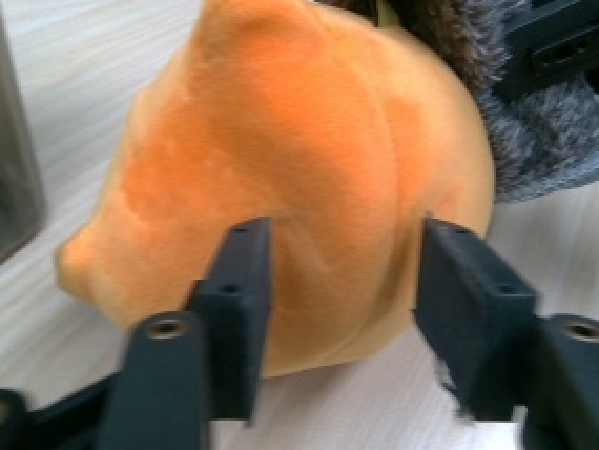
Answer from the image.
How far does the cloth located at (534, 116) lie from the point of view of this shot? Roughly 15.1 cm.
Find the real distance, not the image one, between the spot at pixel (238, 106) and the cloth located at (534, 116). Roughly 10.0 cm in a straight line.
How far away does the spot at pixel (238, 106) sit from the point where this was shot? Looks like 11.7 cm.
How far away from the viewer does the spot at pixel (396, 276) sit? That's 11.6 cm.
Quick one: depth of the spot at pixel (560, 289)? 22.3 cm or so.
